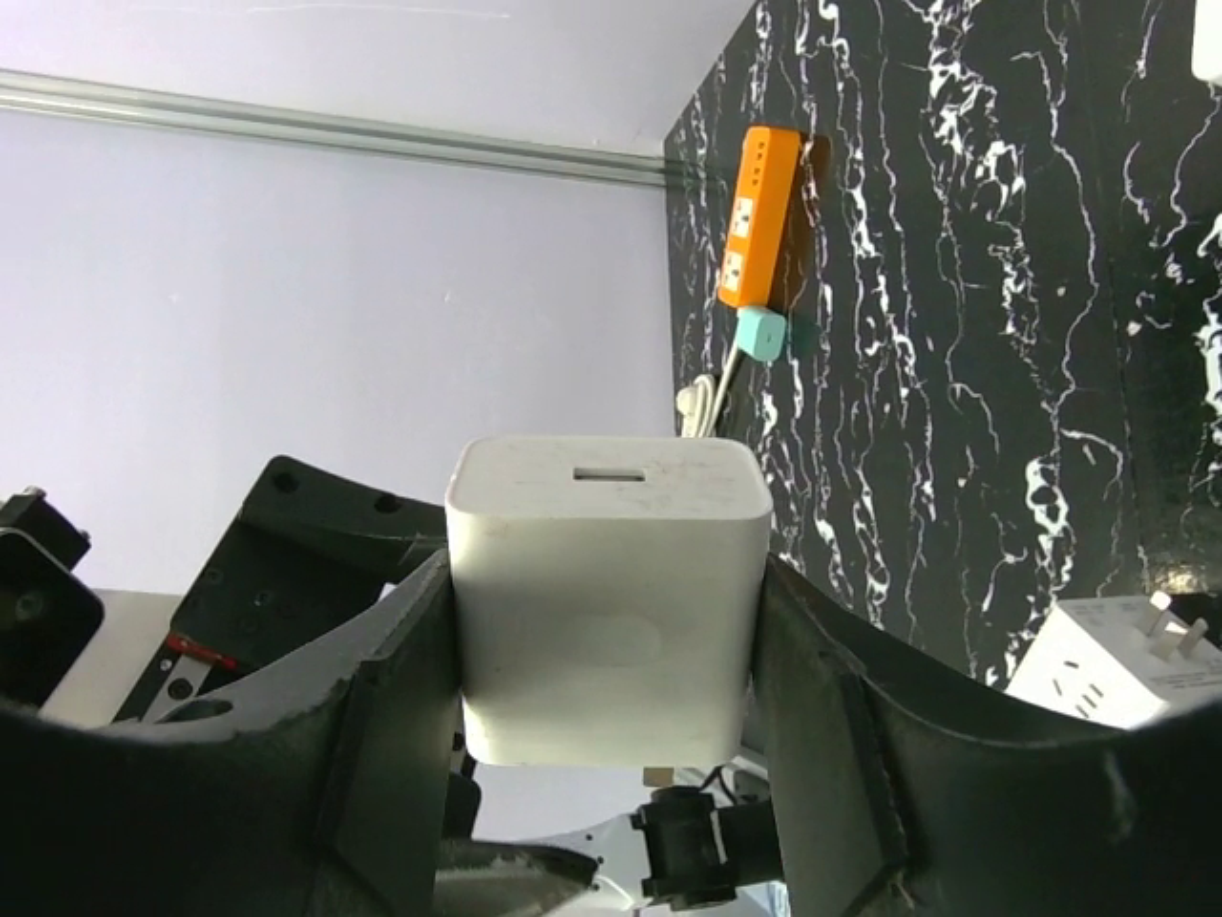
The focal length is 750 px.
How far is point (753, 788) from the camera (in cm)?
70.1
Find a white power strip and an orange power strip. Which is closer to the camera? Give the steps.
White power strip: at (1121, 663), depth ≈ 29.8 cm
Orange power strip: at (770, 148), depth ≈ 64.6 cm
Depths: 29.8 < 64.6
Closer: white power strip
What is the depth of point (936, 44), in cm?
48.7
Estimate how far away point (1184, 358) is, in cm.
33.3
